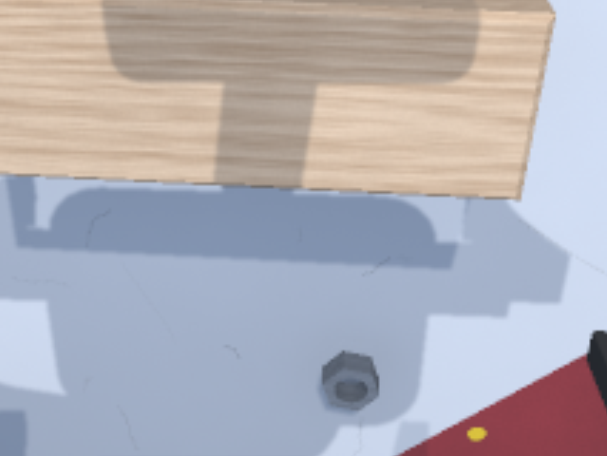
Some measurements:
### The point at 266,426 to the nut at 354,391, how far? Roughly is fine.
3 centimetres

### What's the distance from my viewpoint to the point at 135,309? Roughly is fine.
22 centimetres

### Give me the depth of the point at 471,41. Roughly is fine.
14 centimetres

### Estimate the distance from the camera to the block at 246,64. Roughly is fine.
14 centimetres

